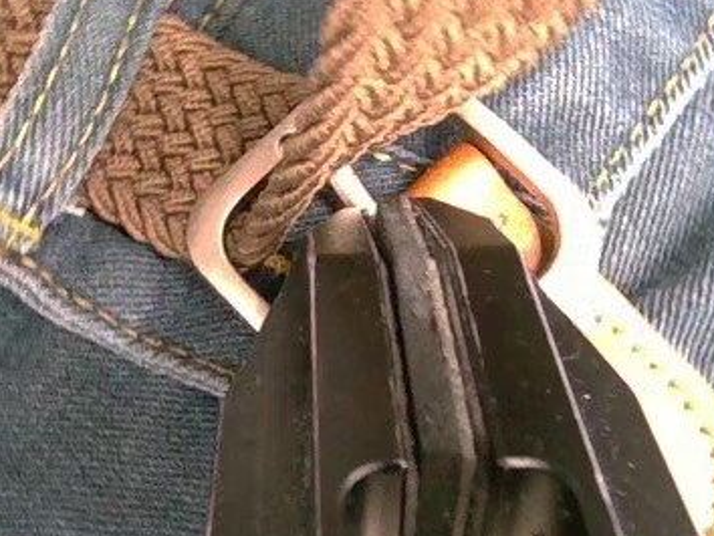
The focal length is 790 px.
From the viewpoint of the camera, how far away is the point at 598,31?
112 millimetres

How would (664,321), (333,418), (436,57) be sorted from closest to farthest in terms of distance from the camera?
(333,418) < (436,57) < (664,321)

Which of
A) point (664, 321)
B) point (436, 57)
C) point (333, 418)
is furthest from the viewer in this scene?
point (664, 321)

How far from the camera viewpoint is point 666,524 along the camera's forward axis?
2.34 inches

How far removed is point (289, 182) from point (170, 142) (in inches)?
0.73

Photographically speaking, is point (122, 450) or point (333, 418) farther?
point (122, 450)

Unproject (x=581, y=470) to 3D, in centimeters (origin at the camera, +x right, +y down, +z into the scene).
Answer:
(1.6, 1.4, 6.0)

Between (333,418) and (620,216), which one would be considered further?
(620,216)

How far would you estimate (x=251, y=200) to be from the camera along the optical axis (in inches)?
3.72

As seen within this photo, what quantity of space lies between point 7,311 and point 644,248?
0.083 m

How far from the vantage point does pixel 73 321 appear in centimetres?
9.5

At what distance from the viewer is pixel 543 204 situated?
103mm

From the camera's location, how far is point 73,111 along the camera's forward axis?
3.66 inches

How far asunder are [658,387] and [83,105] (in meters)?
0.078

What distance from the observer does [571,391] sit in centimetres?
6.5

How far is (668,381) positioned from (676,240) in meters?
0.020

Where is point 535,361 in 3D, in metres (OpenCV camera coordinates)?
(0.014, 0.007, 0.066)

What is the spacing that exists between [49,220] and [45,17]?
0.086 ft

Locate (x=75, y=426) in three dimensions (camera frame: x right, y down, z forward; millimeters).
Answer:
(-35, 20, 97)

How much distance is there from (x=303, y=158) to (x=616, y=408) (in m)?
0.041

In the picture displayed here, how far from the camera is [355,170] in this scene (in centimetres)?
10.0

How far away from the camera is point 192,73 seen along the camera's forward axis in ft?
0.327
